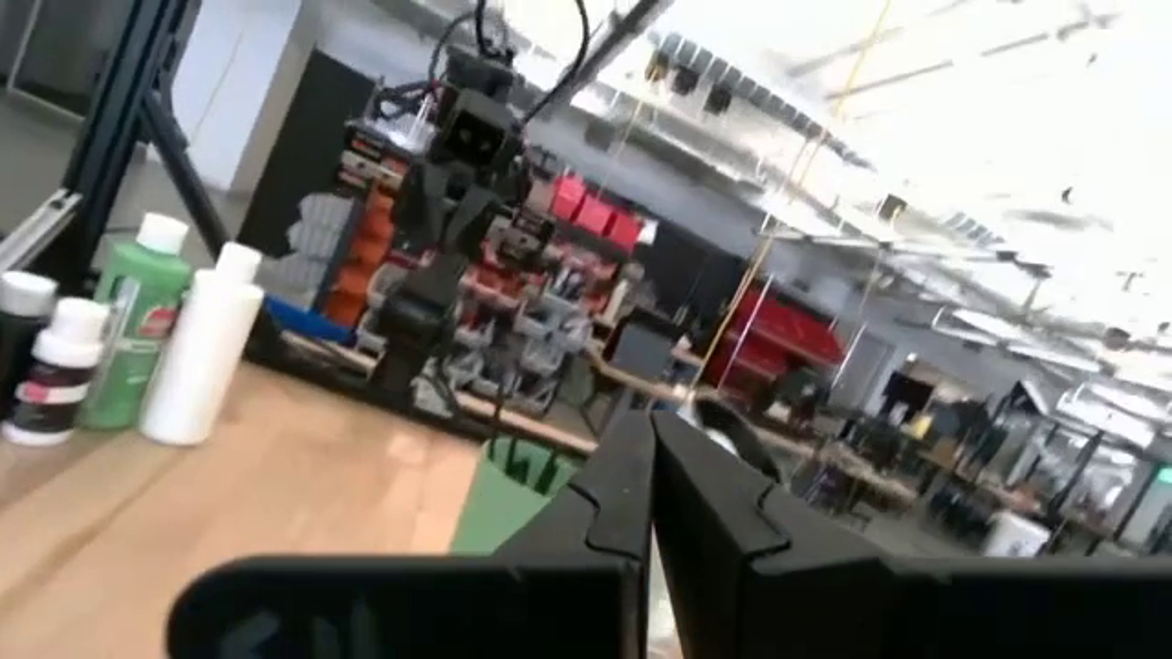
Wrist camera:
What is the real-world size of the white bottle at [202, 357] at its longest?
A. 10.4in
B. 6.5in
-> B
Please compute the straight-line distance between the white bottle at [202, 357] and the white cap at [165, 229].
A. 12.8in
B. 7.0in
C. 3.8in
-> C
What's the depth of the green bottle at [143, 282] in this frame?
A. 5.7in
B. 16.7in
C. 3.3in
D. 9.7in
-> B
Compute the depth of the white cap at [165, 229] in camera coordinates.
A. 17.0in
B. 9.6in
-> A
